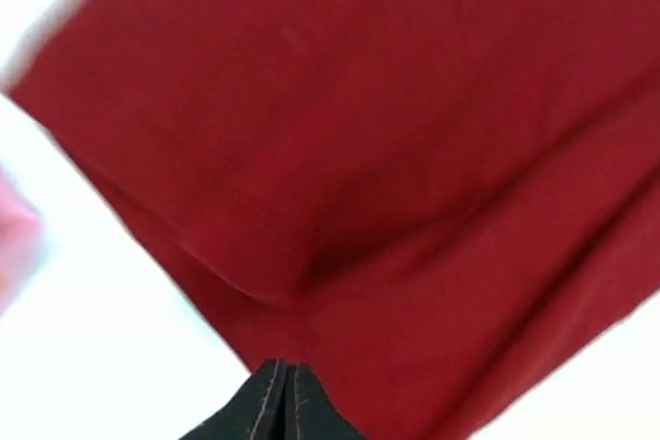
**Question:** Could you tell me how far to the left or right the red cloth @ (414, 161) is from the fingers (cm)?
**Answer:** right 4.3

**Question:** How far to go forward till I'm level with the red cloth (cm)?
**Answer:** 9.3

